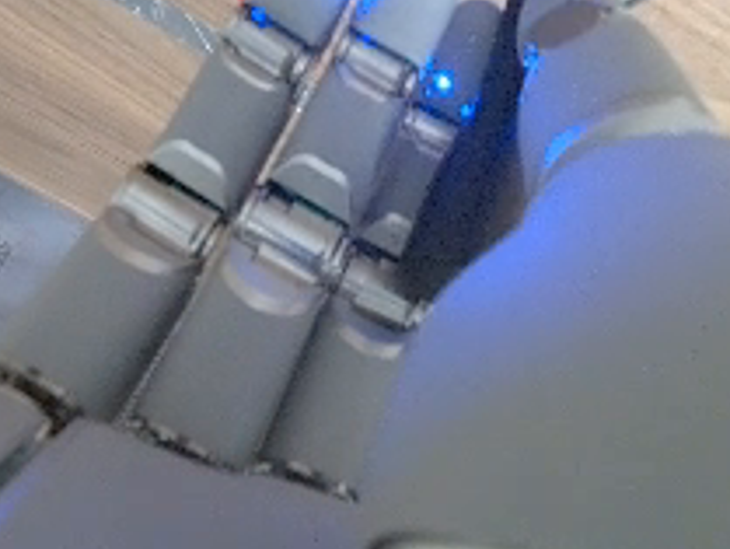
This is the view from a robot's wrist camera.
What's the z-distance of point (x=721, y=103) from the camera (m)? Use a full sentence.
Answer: From where the picture was taken, point (x=721, y=103) is about 0.233 meters away.
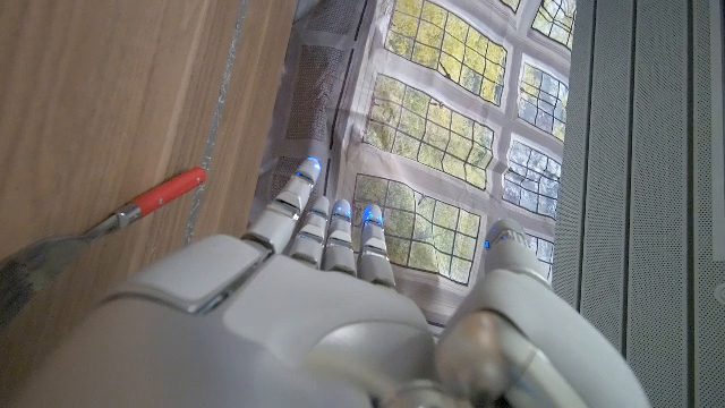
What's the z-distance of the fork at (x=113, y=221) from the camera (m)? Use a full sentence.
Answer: From where the picture was taken, the fork at (x=113, y=221) is about 0.170 meters away.
